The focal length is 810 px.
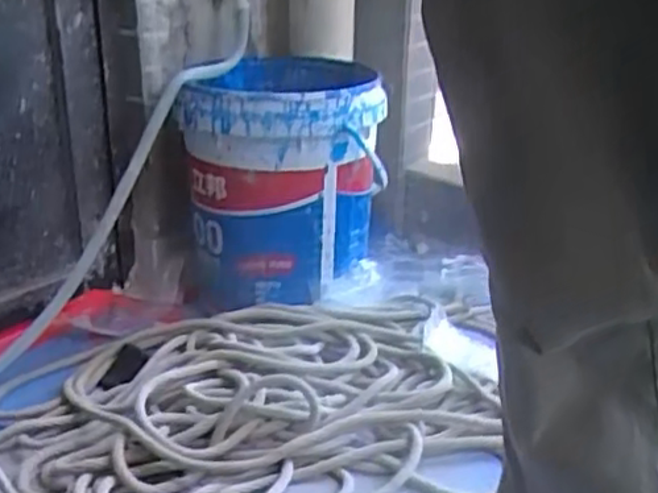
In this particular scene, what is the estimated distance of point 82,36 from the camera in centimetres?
112.3

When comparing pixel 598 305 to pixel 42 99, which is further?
pixel 42 99

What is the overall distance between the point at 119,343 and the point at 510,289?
0.766 m

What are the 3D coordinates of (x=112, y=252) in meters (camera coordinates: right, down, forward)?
(-0.338, 0.009, 1.249)

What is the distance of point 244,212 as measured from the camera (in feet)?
3.624

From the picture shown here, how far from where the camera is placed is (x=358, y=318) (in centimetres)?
109.9

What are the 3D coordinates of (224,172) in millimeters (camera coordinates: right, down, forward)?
(-139, -99, 1072)

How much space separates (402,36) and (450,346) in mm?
509

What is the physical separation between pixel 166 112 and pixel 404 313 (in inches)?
17.37

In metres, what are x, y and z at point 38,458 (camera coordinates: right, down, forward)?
(-0.328, 0.239, 0.901)

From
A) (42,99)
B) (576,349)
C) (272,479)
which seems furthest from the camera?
(42,99)

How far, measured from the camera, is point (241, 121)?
1015 mm

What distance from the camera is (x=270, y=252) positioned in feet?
3.655

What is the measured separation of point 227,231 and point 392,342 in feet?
0.920

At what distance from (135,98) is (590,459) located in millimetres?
841

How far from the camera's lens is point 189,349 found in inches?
40.32

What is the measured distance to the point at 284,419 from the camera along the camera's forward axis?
908mm

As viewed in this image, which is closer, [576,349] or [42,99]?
[576,349]

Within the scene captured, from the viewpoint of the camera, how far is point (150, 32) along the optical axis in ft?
3.659

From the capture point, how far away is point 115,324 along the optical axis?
116.2 centimetres

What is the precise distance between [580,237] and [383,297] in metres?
0.789

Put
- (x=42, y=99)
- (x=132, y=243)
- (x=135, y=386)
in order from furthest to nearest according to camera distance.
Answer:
1. (x=132, y=243)
2. (x=42, y=99)
3. (x=135, y=386)
